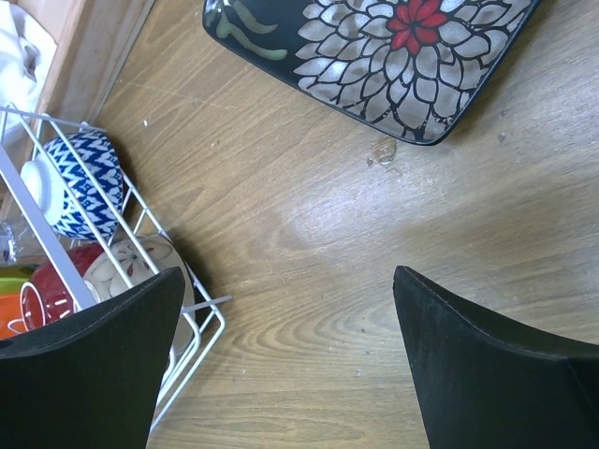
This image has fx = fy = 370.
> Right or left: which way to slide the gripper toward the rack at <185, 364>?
Confirmed: left.
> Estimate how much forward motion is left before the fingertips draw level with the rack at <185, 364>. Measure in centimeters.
Around 4.3 centimeters forward.
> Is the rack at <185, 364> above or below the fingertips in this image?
In the image, the rack at <185, 364> is below the fingertips.
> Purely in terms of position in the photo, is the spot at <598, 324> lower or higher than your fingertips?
In the photo, the spot at <598, 324> appears lower than the fingertips.
